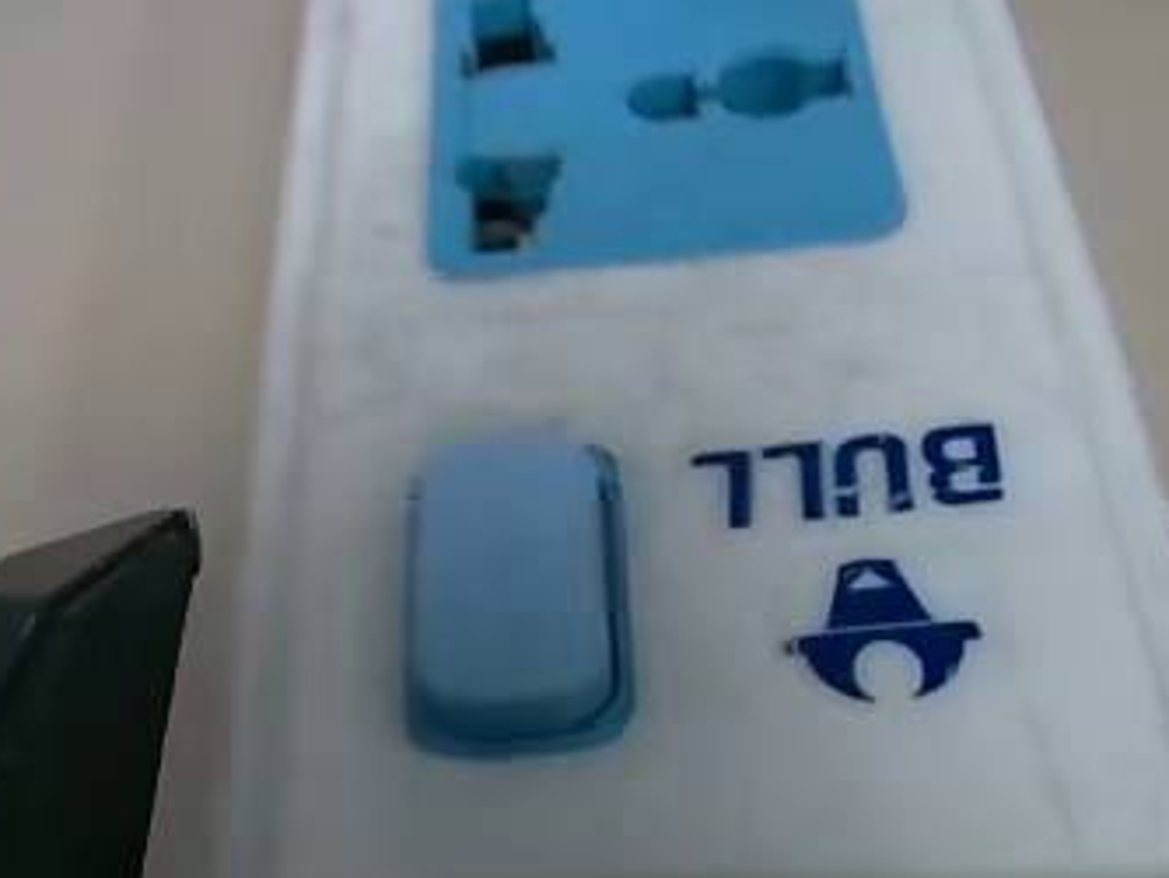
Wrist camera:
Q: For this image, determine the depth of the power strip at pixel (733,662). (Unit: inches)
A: 3.0 in
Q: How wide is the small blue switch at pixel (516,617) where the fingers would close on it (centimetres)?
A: 1.2 cm
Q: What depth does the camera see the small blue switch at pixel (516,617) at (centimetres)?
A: 7.5 cm
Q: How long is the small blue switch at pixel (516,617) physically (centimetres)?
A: 1.9 cm
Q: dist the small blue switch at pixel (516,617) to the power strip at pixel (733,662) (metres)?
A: 0.012 m
